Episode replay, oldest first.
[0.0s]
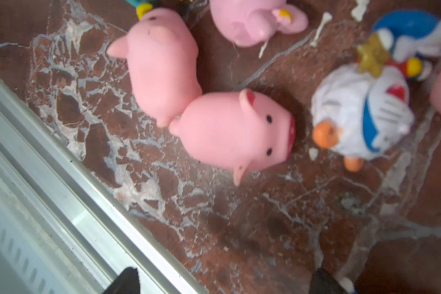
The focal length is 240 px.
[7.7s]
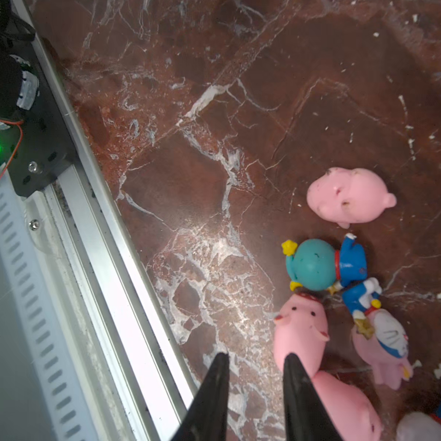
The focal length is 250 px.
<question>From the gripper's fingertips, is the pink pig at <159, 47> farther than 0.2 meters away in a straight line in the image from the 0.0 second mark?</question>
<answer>No.</answer>
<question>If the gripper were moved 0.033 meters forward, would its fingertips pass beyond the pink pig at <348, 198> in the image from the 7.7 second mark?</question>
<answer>No.</answer>
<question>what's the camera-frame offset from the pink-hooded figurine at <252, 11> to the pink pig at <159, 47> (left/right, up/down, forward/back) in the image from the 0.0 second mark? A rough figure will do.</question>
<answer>Left 0.04 meters, down 0.00 meters, forward 0.02 meters.</answer>
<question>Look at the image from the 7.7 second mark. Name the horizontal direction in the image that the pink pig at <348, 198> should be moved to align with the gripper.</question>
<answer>Left.</answer>
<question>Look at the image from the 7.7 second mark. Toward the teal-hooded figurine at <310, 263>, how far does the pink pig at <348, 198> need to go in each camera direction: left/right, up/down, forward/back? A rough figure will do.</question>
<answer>Left 0.02 meters, down 0.04 meters, forward 0.01 meters.</answer>
